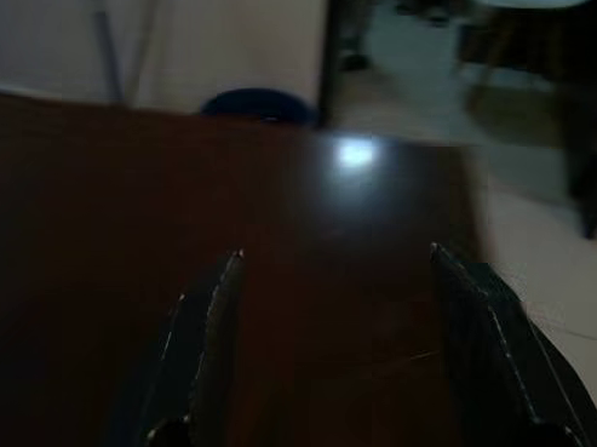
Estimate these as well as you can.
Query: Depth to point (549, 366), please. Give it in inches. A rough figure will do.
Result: around 3 inches
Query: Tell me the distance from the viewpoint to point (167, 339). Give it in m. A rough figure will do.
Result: around 0.08 meters
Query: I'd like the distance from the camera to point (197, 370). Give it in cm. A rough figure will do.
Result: around 7 centimeters
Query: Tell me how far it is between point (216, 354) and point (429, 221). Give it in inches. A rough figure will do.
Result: around 8 inches
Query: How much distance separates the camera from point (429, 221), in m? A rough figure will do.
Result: around 0.26 meters
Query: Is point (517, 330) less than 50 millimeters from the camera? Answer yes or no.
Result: no
